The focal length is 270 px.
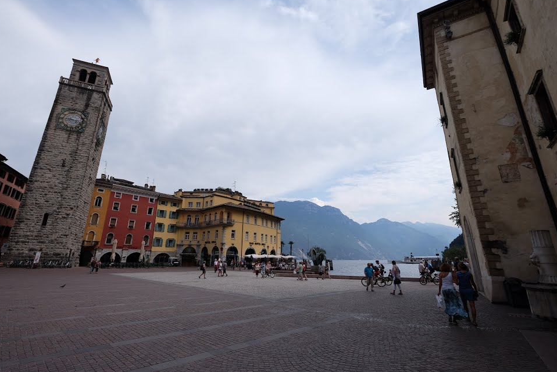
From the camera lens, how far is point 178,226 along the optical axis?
5283cm

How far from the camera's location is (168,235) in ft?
170

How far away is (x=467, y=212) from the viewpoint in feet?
44.8

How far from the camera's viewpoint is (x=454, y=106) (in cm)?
1239

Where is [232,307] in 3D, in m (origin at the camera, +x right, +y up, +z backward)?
(-1.66, -4.33, -9.59)

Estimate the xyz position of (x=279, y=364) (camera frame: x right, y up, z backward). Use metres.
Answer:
(0.01, -2.90, -4.36)

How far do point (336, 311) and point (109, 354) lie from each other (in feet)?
21.3

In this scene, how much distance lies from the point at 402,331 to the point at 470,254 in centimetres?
1099

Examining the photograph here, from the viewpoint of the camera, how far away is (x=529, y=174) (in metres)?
10.3

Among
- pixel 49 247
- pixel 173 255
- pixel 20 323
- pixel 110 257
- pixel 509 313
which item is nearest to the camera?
pixel 20 323

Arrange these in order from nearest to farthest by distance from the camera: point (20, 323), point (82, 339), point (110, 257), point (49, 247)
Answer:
1. point (82, 339)
2. point (20, 323)
3. point (49, 247)
4. point (110, 257)

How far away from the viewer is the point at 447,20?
45.7ft

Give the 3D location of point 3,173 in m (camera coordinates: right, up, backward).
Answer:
(-39.17, 1.75, -37.85)

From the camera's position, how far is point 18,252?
29975 mm

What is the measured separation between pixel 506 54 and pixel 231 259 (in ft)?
147

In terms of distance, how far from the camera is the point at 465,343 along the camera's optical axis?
5.41 meters

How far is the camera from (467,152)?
1166 cm

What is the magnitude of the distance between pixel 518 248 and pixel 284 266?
30272 mm

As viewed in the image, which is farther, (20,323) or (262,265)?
(262,265)

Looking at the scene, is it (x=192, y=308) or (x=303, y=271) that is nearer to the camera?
(x=192, y=308)

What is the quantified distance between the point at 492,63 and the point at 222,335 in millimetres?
15493

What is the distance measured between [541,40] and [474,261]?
10.4m

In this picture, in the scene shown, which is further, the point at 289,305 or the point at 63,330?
the point at 289,305
